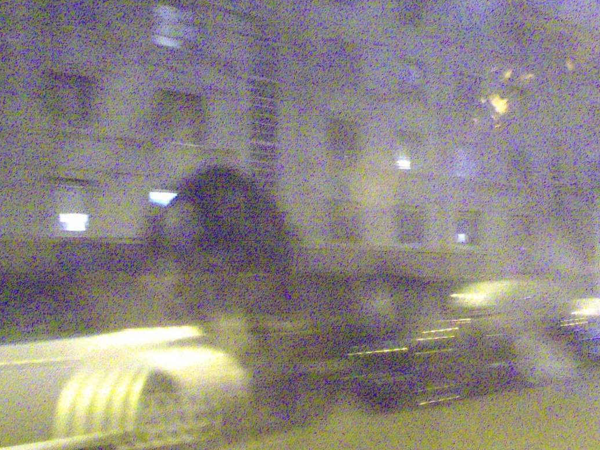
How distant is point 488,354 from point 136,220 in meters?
13.5

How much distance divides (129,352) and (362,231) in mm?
18933

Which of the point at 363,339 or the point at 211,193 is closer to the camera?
the point at 363,339

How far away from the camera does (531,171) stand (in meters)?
29.3

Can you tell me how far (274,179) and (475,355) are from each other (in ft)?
50.1

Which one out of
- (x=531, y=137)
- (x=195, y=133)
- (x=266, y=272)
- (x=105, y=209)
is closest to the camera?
(x=266, y=272)

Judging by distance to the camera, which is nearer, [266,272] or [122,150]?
[266,272]

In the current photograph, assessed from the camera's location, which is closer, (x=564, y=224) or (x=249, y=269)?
(x=249, y=269)

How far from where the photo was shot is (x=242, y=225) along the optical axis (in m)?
13.0

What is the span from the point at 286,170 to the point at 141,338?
56.2ft

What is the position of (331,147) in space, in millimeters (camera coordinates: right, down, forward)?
(1181, -2881, 22503)

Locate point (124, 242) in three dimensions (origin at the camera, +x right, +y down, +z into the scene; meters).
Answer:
(-5.47, 0.52, 17.52)

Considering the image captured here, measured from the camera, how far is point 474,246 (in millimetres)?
26837

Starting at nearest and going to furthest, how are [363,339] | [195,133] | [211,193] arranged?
[363,339]
[211,193]
[195,133]

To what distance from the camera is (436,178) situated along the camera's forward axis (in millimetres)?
25446

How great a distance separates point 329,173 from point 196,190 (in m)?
9.72

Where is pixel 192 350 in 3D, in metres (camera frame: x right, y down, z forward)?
(-0.89, 1.00, 4.63)

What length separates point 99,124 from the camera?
17403 millimetres

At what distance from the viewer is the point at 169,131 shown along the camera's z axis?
18886mm

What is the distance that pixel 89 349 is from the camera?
166 inches

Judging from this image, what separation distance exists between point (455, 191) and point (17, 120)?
18065 millimetres

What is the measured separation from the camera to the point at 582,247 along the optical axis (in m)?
31.3

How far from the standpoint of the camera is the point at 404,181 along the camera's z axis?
960 inches
